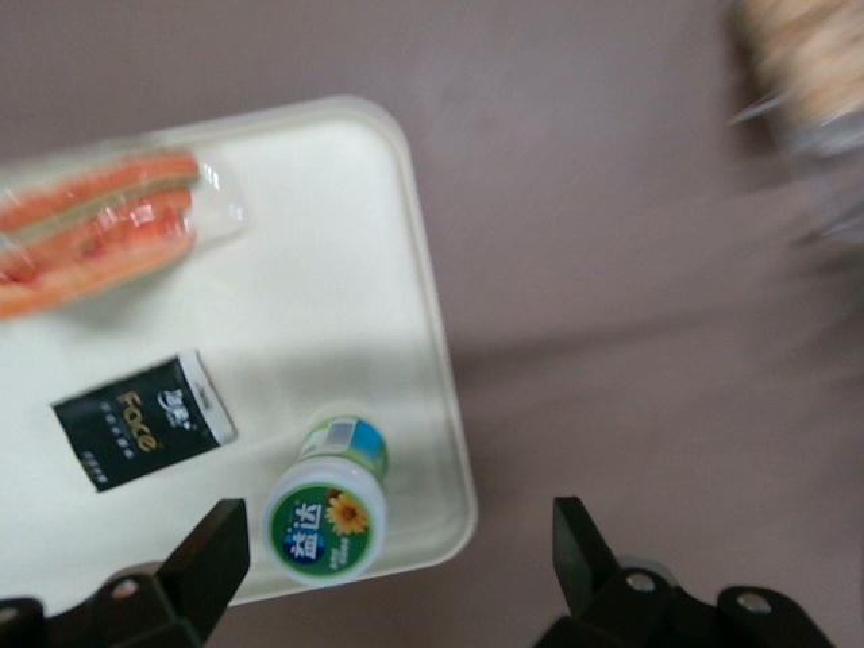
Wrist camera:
Question: Which horizontal and vertical shift centers the end effector on the tray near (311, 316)? I need it in meters.
Answer: 0.062 metres left, 0.040 metres up

Question: How far is the tray from me, looking through this camera? I need it in meters.
Answer: approximately 0.292 metres

